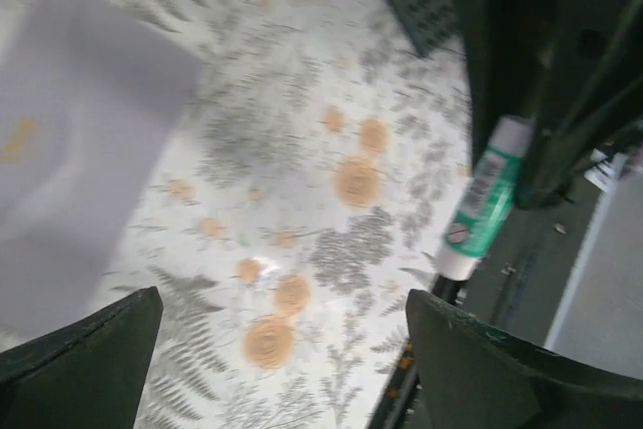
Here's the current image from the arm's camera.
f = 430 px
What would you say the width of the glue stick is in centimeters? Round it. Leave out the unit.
2
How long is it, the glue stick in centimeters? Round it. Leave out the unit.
7
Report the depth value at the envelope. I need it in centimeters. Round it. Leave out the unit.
27
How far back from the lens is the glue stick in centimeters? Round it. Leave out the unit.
18
